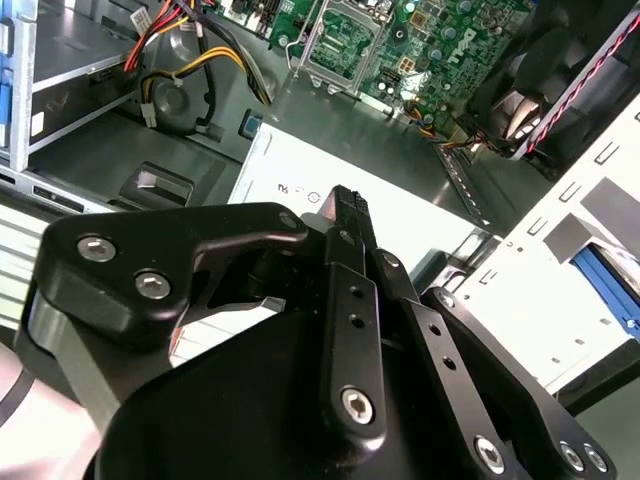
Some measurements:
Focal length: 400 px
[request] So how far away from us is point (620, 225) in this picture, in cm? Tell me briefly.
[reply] The photo places point (620, 225) at a depth of 30.9 centimeters.
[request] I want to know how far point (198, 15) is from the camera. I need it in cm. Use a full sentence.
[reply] From the viewpoint of this photo, point (198, 15) is 27.1 centimeters away.
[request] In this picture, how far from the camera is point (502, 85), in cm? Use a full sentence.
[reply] From the look of it, point (502, 85) is 25.0 centimeters from the camera.
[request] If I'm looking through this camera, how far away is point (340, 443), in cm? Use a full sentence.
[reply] In this image, the depth of point (340, 443) is roughly 5.9 centimeters.
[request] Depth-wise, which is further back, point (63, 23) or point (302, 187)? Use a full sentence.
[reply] Ranking point (63, 23) and point (302, 187) by depth, the farther comes out as point (63, 23).
